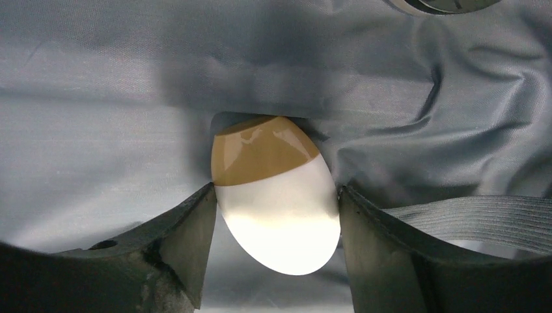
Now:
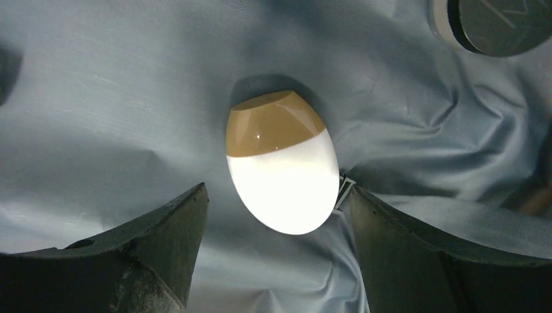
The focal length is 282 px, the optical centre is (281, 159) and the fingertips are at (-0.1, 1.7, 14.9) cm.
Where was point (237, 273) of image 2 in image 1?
out of view
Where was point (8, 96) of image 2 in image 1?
out of view
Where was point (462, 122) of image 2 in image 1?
[457, 101]
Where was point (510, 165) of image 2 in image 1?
[543, 136]
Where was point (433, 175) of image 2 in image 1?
[443, 171]
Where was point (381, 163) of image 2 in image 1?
[377, 172]
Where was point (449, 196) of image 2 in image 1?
[472, 194]
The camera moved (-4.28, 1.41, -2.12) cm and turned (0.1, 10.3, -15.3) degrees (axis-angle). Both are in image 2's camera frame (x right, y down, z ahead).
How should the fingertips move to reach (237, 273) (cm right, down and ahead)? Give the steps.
In image 1: out of view, so can't triangulate
Depth by eye ≈ 19.3 cm
Right of the camera = (x - centre x) × depth / focal length = (237 - 281) × 19.3 / 282 = -3.0 cm
Down from the camera = (y - centre y) × depth / focal length = (273 - 159) × 19.3 / 282 = 7.8 cm
Offset = (right, down, depth) - fingertips = (-3.0, 7.8, 19.3) - (-0.1, 1.7, 14.9) = (-2.9, 6.1, 4.4) cm
Would closing now pinch that exact spot? no
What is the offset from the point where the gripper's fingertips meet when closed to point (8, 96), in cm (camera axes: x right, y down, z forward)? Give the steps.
In image 1: out of view, so can't triangulate
Depth by eye ≈ 13.2 cm
Right of the camera = (x - centre x) × depth / focal length = (8 - 281) × 13.2 / 282 = -12.8 cm
Down from the camera = (y - centre y) × depth / focal length = (96 - 159) × 13.2 / 282 = -2.9 cm
Offset = (right, down, depth) - fingertips = (-12.8, -2.9, 13.2) - (-0.1, 1.7, 14.9) = (-12.7, -4.6, -1.7) cm
Would closing now pinch that exact spot? no
